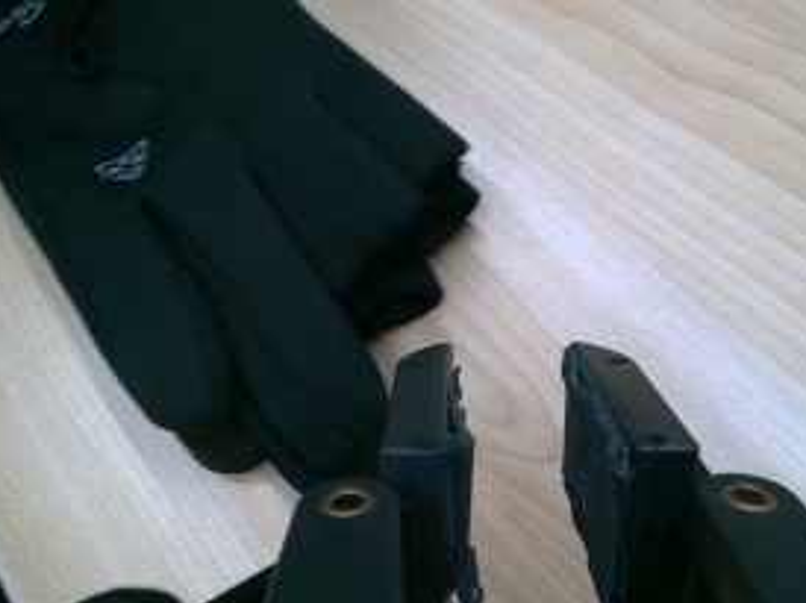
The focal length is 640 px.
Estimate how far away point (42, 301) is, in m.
0.18
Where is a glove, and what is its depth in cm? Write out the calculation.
Position in the image: (227, 336)
Endpoints: (67, 287), (246, 169)
Span in the image = √((246 - 67)² + (287 - 169)²) = 214 px
Real span ≈ 5.4 cm
Depth = focal length × real span / span in the image = 640 × 5.4 / 214 = 16.1 cm
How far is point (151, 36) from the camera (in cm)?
18.3
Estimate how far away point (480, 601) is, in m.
0.14
